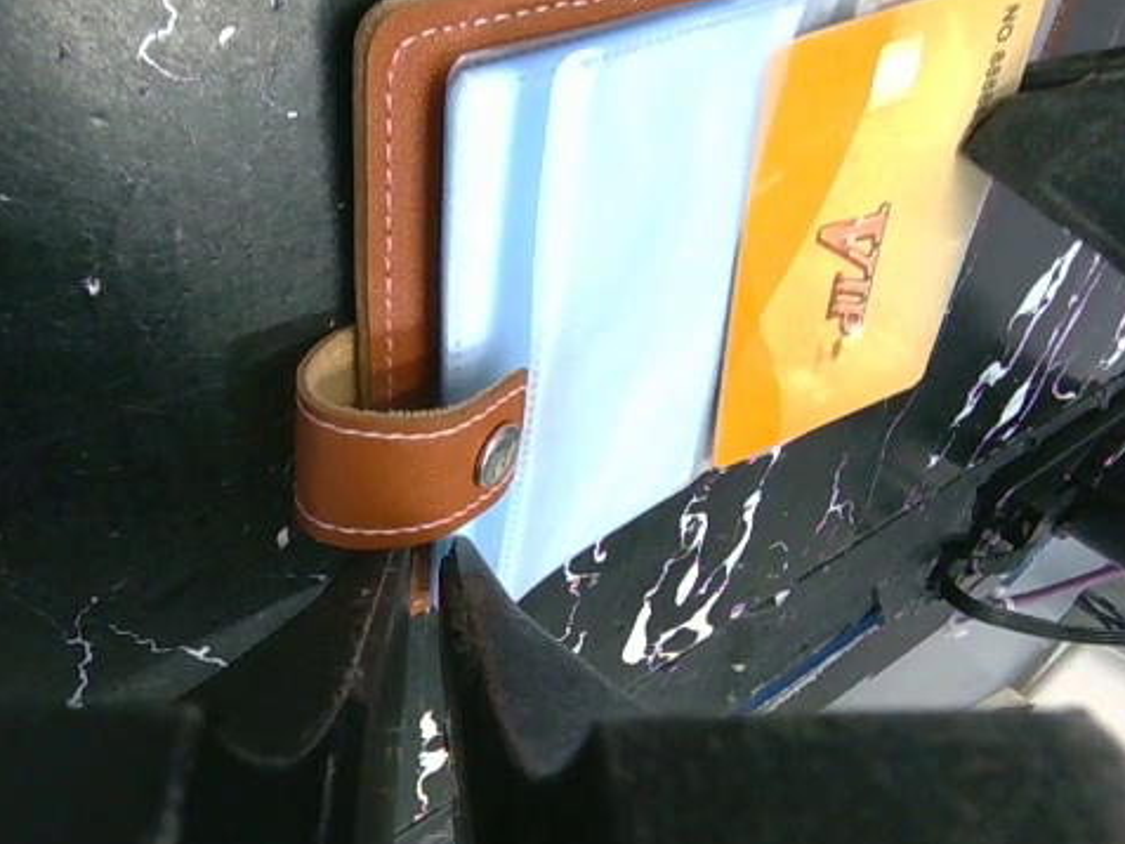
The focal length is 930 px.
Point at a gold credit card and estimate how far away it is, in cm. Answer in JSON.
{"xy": [864, 201], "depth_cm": 15.7}
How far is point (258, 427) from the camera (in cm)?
12.3
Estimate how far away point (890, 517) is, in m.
0.307
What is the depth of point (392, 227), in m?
0.109
